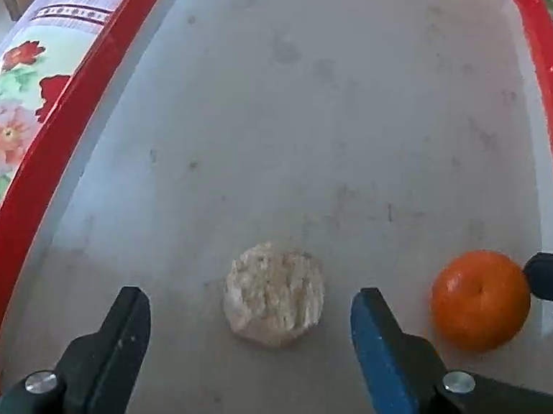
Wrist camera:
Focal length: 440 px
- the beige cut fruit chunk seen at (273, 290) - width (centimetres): 2.8
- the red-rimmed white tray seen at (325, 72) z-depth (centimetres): 18.7
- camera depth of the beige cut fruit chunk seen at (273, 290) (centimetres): 11.9
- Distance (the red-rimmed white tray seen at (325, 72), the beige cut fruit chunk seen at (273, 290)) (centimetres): 10.6
